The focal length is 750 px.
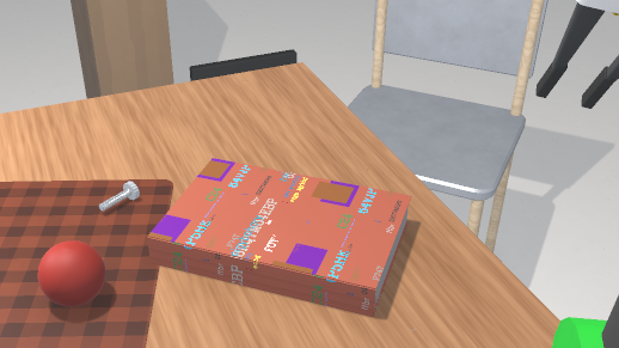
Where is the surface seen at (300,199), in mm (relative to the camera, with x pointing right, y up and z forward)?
(-9, -24, 712)

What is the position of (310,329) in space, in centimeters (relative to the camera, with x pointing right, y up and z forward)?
(0.0, -12.8, 60.9)

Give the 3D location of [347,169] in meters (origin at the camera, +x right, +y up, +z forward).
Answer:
(0.041, 0.005, 0.818)

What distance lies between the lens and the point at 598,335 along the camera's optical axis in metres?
0.43

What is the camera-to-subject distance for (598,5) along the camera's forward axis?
0.54 meters

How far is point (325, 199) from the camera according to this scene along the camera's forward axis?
0.71 meters

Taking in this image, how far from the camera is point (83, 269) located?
595 millimetres

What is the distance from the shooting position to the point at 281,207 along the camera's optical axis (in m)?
0.70

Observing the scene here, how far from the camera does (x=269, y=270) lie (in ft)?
2.07

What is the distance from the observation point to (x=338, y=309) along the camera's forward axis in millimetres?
630

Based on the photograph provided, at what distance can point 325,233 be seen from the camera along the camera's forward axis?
667mm

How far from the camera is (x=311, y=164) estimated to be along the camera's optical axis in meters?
0.82
